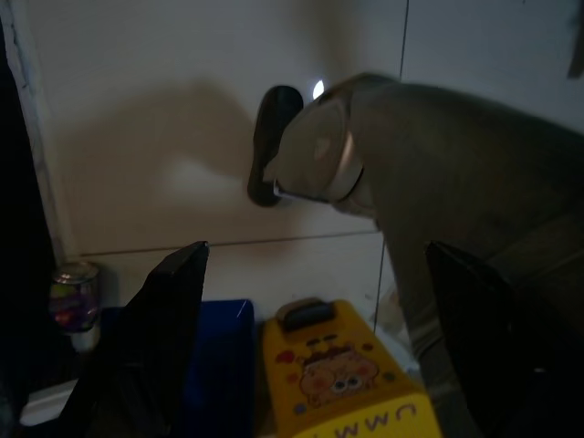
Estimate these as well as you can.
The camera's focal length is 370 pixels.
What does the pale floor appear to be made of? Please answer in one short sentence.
The floor appears to be made of tiles.
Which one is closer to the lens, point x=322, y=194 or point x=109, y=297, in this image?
point x=322, y=194
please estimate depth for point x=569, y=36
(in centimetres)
65.4 centimetres
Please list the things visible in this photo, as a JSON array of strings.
["pale tiled floor", "shoe", "person's leg in dark trousers", "dark elongated object beside the shoe", "yellow object with a cartoon face and a dark handle", "blue container", "shiny multicoloured cylindrical object", "dark gripper fingers"]
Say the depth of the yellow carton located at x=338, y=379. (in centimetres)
53.2 centimetres
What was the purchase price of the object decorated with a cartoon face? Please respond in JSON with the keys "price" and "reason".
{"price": null, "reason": "The price cannot be determined from the photo."}
